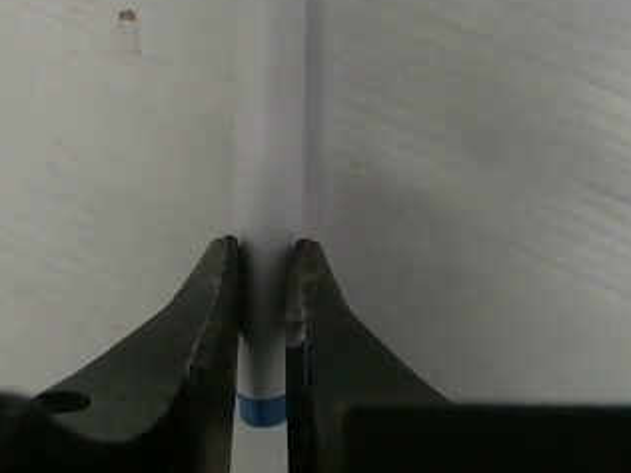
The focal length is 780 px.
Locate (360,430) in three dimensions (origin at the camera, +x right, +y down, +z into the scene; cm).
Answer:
(0.2, 1.0, 4.1)

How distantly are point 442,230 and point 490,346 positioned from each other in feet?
0.081

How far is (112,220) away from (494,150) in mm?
83

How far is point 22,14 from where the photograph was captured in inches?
6.68

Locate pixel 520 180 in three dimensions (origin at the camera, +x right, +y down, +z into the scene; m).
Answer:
(0.039, -0.011, 0.150)

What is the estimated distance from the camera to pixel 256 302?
5.60 inches

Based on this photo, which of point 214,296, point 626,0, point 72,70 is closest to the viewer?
point 214,296

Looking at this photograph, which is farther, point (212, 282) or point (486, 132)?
point (486, 132)

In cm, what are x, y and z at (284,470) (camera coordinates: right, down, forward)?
(-0.7, 4.9, 17.0)

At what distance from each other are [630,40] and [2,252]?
0.462ft

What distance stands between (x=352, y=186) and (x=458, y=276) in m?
0.027

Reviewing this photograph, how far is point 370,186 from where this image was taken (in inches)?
6.18

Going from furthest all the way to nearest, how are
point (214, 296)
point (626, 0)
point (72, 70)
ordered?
1. point (72, 70)
2. point (626, 0)
3. point (214, 296)

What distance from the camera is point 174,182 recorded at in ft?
0.548

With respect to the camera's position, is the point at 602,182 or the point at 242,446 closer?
the point at 602,182

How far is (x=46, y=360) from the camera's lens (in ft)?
0.592

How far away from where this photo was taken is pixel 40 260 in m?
0.177

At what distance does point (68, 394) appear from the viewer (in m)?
0.080

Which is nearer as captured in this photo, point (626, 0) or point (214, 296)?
point (214, 296)

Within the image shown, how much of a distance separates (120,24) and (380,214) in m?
0.069

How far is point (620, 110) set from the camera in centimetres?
14.4

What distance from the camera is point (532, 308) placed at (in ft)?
0.503
